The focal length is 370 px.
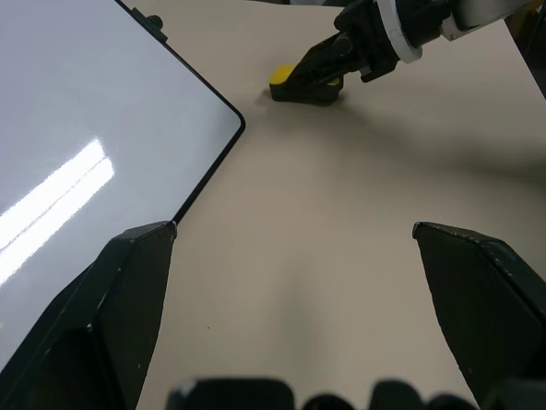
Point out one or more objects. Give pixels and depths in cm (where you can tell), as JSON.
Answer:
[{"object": "eraser", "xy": [285, 90], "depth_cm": 35.9}, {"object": "bench", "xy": [359, 191]}]

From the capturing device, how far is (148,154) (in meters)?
0.259

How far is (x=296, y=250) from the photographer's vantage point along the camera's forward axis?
0.803ft

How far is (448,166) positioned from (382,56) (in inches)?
4.11

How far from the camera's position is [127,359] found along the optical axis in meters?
0.068

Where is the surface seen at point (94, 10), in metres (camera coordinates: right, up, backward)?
(-0.129, 0.140, -0.256)

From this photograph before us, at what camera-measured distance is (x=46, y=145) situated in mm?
212

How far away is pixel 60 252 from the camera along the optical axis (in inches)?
7.79

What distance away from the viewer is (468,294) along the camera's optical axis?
77 mm

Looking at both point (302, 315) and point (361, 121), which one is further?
point (361, 121)

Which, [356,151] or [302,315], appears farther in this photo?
[356,151]

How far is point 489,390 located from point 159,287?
0.073 metres

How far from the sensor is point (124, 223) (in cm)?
23.1

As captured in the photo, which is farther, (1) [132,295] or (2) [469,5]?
(2) [469,5]

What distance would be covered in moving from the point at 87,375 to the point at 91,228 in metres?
0.173

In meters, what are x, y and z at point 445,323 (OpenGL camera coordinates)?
(0.042, -0.029, -0.088)

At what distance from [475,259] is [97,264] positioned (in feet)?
0.247

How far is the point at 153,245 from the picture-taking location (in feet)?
0.275
